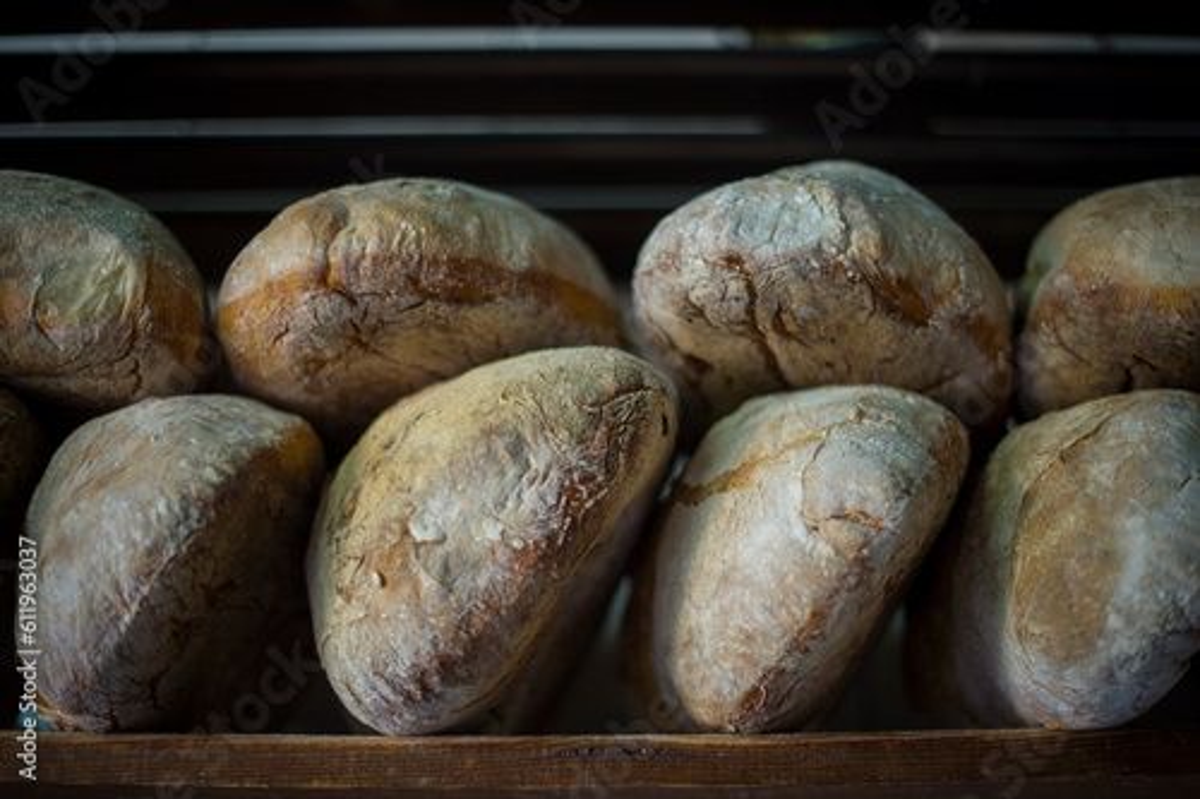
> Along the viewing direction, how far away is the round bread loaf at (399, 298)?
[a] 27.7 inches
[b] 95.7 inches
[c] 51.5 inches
[a]
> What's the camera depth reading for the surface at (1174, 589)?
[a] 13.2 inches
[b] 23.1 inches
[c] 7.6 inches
[b]
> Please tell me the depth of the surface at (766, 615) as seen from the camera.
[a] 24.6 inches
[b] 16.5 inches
[a]
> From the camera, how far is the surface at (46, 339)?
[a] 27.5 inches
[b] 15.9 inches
[a]
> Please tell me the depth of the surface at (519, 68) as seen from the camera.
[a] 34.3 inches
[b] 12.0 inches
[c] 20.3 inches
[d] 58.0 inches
[a]
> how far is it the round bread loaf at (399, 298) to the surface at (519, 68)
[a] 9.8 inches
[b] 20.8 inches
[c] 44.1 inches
[a]
